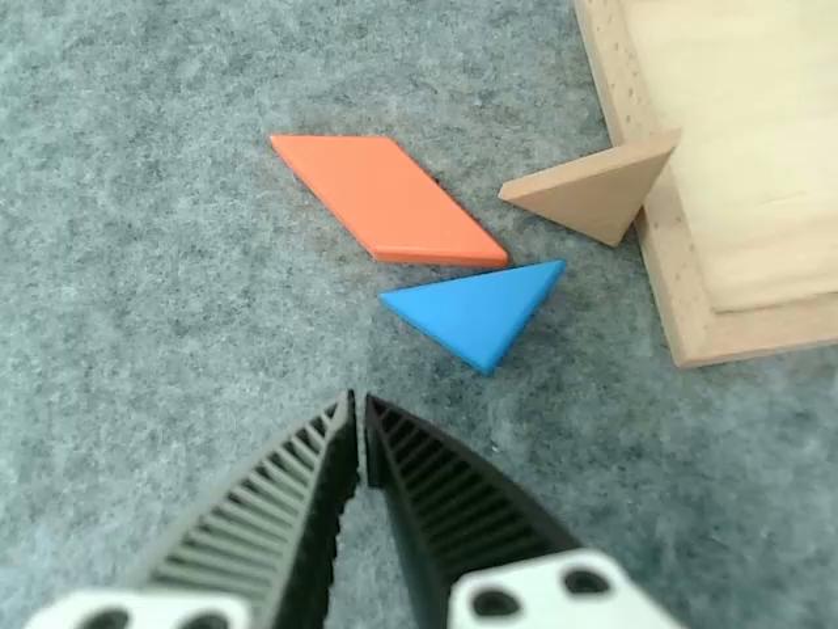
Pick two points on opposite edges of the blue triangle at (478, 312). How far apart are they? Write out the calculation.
Actual size: about 2.5 cm
Edges: (471, 275), (489, 372)
Size in the image = sqrt((489 - 471)^2 + (372 - 275)^2) = 99 px
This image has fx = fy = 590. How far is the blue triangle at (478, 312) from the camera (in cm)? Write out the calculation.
Depth = focal length * actual size / size in the image = 590 * 2.5 / 99 = 14.9 cm
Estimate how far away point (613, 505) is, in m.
0.142
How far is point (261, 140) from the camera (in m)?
0.176
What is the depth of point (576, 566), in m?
0.074
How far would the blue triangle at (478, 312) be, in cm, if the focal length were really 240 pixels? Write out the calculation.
Depth = focal length * actual size / size in the image = 240 * 2.5 / 99 = 6.1 cm
